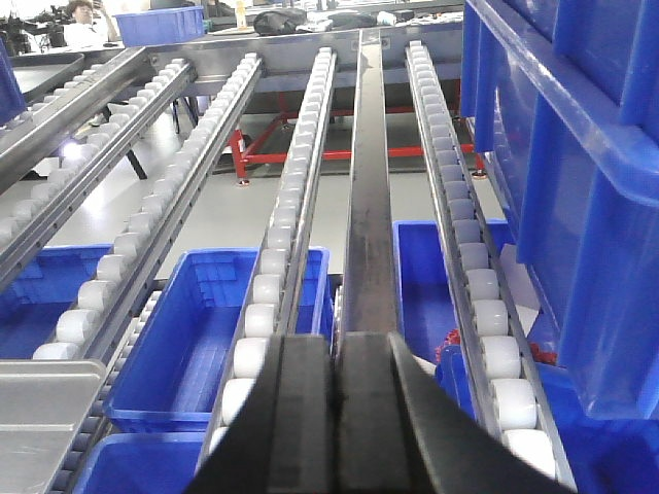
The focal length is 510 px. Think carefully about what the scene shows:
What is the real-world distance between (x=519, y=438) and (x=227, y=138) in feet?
2.03

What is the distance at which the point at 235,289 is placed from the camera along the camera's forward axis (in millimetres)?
1132

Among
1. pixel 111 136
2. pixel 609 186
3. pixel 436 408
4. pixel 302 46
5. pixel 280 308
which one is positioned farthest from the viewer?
pixel 302 46

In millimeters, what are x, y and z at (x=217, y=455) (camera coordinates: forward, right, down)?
(75, -16, 33)

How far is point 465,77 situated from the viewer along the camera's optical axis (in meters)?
0.60

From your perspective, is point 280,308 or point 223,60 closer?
point 280,308

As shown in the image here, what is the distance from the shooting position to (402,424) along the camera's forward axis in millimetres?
86

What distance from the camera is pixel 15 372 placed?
33.8cm

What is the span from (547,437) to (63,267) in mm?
1094

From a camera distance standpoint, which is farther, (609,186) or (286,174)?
(286,174)

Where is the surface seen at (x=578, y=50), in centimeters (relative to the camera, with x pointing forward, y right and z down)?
(29.3, 14.2, -10.3)

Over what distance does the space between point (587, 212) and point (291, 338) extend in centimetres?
20.1

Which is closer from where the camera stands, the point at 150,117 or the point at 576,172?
the point at 576,172

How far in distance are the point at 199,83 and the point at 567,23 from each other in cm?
86.7

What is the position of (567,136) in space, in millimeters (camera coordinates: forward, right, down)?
(308, 143, -57)

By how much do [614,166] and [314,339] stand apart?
160 millimetres

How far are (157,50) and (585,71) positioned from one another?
37.61 inches

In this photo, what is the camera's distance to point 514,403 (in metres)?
0.33

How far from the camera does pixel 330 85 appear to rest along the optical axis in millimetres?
906

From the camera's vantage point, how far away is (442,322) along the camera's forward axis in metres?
1.03

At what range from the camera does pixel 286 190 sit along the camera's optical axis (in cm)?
51.5

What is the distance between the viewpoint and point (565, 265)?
31.6cm

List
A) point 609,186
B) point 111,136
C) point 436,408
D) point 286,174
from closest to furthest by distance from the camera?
point 436,408
point 609,186
point 286,174
point 111,136
